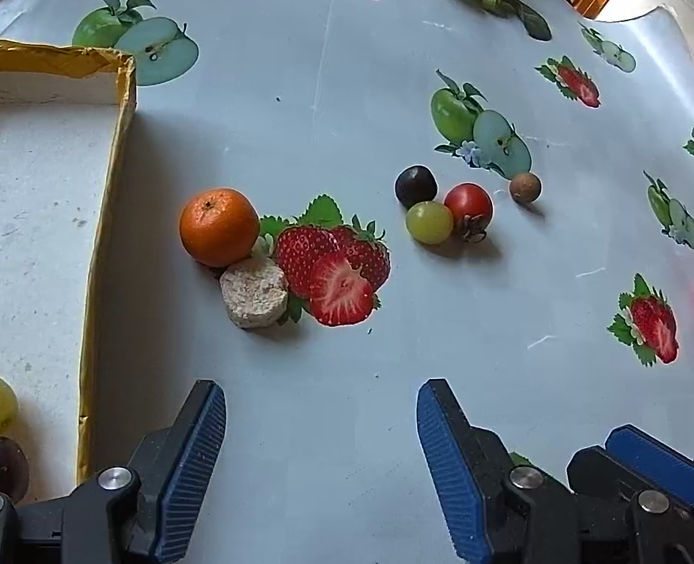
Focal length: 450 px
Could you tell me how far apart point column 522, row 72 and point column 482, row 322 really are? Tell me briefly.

Around 265 millimetres.

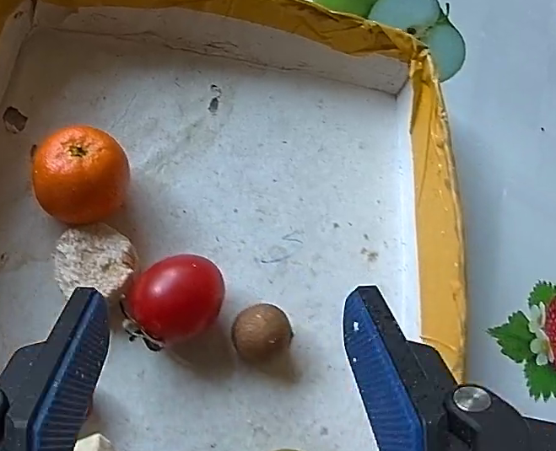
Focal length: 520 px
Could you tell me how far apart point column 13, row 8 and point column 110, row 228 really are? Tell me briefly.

Around 97 millimetres.

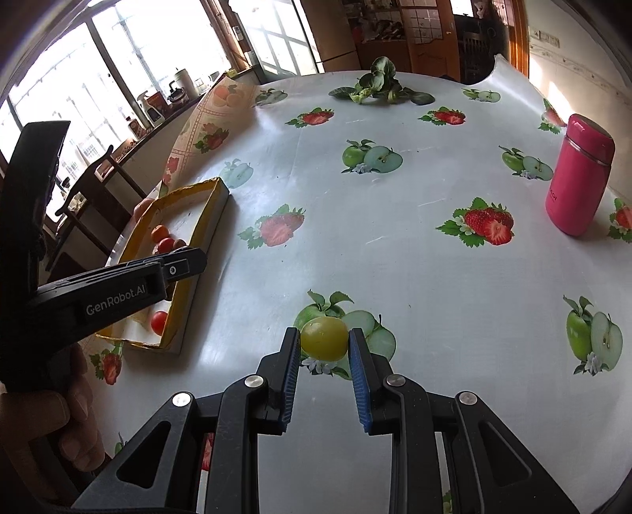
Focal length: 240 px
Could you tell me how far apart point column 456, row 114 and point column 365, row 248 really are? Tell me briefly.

Around 347 millimetres.

